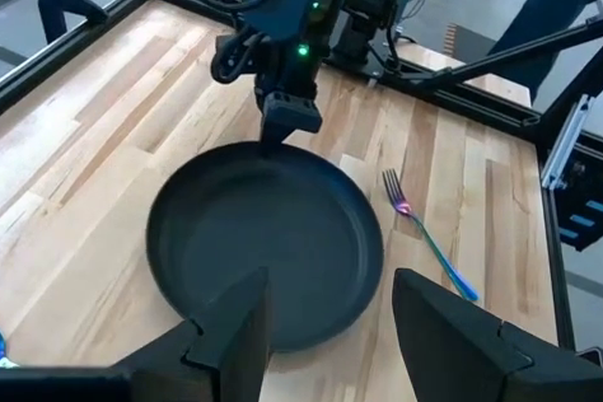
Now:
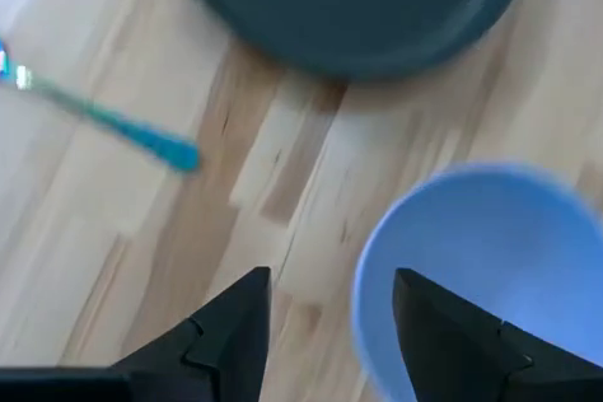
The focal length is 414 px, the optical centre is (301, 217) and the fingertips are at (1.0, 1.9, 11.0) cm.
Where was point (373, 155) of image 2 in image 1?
out of view
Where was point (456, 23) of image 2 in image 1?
[348, 300]
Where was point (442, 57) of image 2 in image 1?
[338, 330]
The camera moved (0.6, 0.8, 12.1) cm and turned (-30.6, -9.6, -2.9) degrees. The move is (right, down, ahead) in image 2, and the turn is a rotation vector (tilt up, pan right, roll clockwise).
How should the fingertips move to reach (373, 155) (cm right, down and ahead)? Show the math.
Same point in image 1: out of view, so can't triangulate
Depth by eye ≈ 28.8 cm
Right of the camera = (x - centre x) · depth / focal length = (373 - 301) · 28.8 / 414 = 5.0 cm
Down from the camera = (y - centre y) · depth / focal length = (155 - 217) · 28.8 / 414 = -4.3 cm
Offset = (right, down, depth) - fingertips = (5.0, -4.3, 28.8) - (1.0, 1.9, 11.0) = (4.0, -6.2, 17.8) cm
Is that point where the fingertips would close? no
